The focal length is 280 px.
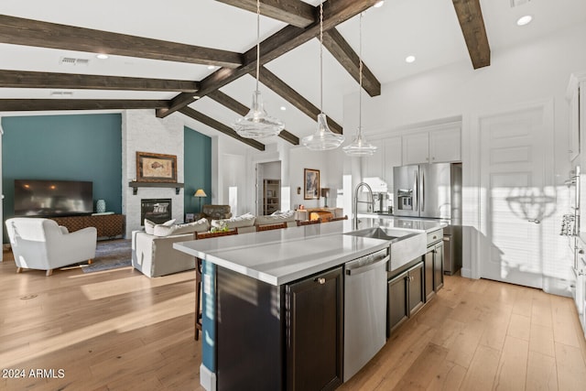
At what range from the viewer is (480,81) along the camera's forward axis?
13.0 feet

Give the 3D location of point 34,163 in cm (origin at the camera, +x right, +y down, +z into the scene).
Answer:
(-584, -72, 638)

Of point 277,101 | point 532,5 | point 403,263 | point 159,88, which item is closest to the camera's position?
point 403,263

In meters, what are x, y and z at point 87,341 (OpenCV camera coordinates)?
(-1.72, 1.22, 2.37)

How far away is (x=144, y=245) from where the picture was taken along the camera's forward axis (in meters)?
4.23

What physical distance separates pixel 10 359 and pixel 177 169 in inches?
268

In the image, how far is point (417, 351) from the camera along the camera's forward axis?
2199mm

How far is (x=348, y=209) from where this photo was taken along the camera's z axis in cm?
562

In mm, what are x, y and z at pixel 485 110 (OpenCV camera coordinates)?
(2657, -1174, 3896)

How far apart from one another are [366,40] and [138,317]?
14.8 ft

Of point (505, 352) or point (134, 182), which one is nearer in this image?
point (505, 352)

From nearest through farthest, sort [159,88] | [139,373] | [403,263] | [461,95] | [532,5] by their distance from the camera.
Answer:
[139,373] → [403,263] → [532,5] → [461,95] → [159,88]

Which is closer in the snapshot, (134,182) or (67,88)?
(67,88)

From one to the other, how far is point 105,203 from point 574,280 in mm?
9229

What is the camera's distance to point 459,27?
357 centimetres

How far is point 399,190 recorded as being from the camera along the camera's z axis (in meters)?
4.68

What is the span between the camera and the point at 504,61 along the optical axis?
3770 mm

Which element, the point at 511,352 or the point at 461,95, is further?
the point at 461,95

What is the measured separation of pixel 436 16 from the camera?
346 centimetres

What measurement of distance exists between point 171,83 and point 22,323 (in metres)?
4.67

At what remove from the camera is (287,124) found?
8234 millimetres

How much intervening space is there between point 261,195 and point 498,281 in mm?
7649

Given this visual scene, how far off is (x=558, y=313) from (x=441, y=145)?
8.80 ft
